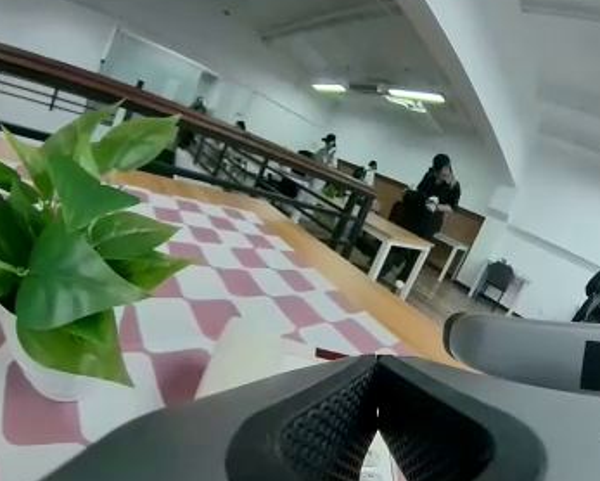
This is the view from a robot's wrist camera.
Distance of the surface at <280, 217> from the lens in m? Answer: 0.97
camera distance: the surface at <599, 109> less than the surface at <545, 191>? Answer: Yep
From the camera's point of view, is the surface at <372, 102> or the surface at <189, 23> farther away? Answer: surface at <372, 102>
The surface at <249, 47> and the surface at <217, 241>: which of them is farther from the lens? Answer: surface at <249, 47>
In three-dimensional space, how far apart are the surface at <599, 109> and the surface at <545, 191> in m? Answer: 1.60
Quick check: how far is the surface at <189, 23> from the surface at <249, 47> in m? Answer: 1.34
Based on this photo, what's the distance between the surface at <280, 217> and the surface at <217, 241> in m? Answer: 0.42
